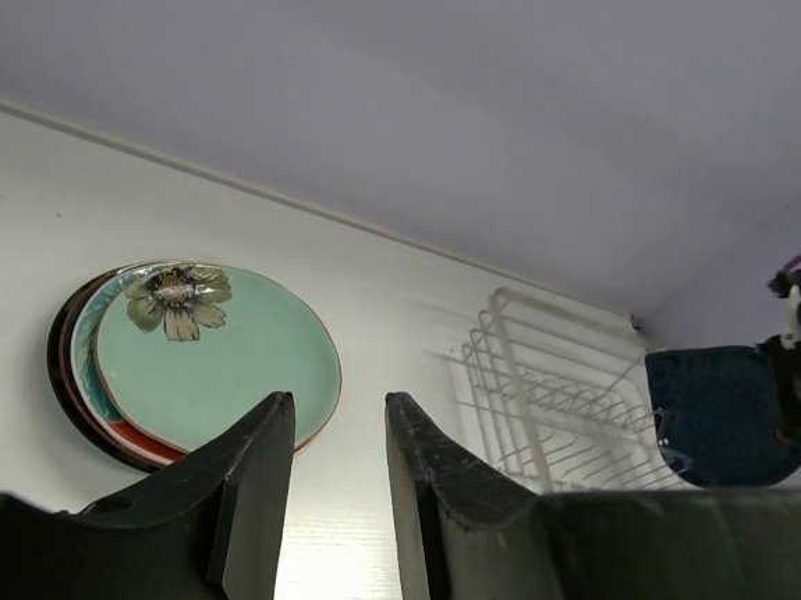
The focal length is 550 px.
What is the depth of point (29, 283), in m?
0.47
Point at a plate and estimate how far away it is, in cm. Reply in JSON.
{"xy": [198, 340], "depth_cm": 46.3}
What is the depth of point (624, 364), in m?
0.90
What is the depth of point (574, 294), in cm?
98.6
